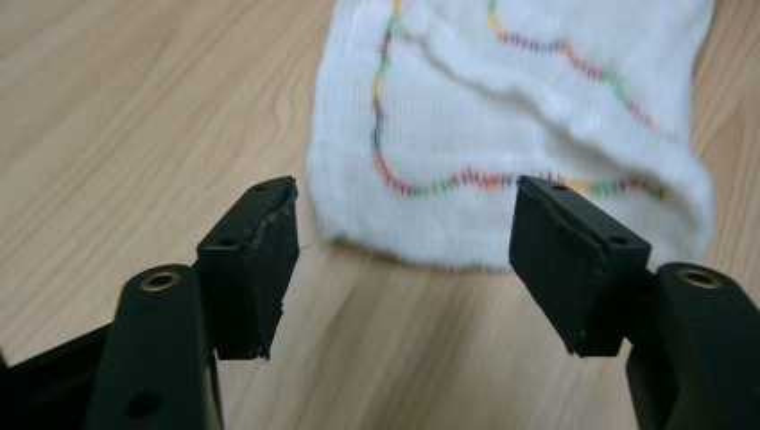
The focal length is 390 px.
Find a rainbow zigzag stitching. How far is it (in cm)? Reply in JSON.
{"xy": [490, 181], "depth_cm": 14.4}
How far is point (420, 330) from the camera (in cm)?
12.2
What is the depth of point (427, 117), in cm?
15.4
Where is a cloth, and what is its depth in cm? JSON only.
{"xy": [481, 92], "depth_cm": 15.8}
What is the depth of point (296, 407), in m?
0.11
